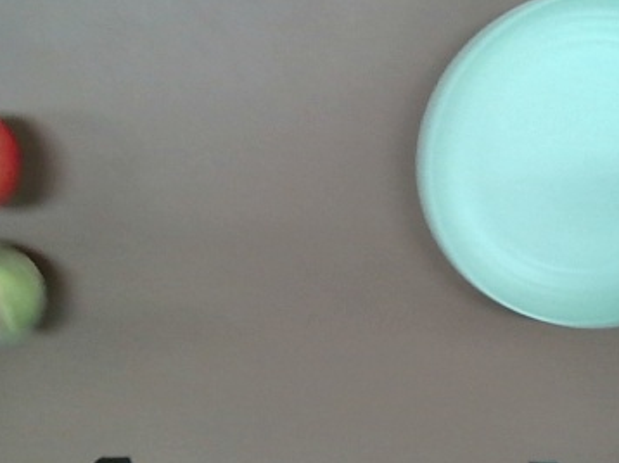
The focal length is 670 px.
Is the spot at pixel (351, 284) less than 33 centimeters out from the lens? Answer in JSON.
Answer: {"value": false}
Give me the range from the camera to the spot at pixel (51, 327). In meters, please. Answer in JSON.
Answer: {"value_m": 0.572}
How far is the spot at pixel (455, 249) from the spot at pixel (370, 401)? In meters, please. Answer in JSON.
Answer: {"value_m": 0.146}
